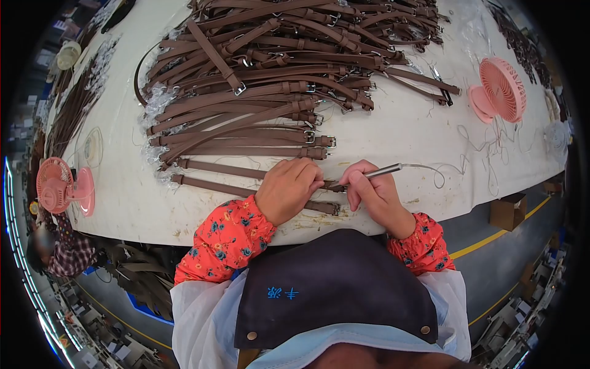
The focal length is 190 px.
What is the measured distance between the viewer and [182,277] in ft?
0.866

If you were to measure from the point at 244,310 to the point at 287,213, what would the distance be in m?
0.154

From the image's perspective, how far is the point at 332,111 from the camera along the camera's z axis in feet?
1.022

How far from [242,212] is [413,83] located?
16.10 inches

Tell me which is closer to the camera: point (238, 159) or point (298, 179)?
point (298, 179)

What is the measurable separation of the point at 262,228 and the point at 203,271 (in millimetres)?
134

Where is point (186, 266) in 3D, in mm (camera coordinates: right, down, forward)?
(-187, 142, 276)

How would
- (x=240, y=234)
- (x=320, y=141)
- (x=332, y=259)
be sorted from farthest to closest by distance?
1. (x=320, y=141)
2. (x=240, y=234)
3. (x=332, y=259)

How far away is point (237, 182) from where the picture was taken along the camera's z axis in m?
0.339

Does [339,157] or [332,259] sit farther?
[339,157]

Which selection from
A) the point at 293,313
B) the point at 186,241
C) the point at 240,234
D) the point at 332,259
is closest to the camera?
the point at 293,313

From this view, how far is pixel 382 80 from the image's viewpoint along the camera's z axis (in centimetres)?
29.5

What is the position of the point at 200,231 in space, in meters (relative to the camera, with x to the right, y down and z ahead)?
(-0.162, 0.080, 0.305)

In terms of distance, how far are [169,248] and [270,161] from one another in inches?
19.00

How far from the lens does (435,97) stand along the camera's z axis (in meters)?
0.272

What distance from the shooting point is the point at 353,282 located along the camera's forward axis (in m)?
0.208

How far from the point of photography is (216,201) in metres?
0.344

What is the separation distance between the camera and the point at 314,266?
0.778ft

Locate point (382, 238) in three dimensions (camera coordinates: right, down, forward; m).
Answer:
(0.176, 0.100, 0.322)

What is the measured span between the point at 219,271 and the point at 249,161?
0.205 metres

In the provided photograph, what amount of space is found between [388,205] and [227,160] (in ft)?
0.933

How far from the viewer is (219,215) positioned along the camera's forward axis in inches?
11.40

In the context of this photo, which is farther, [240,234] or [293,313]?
[240,234]
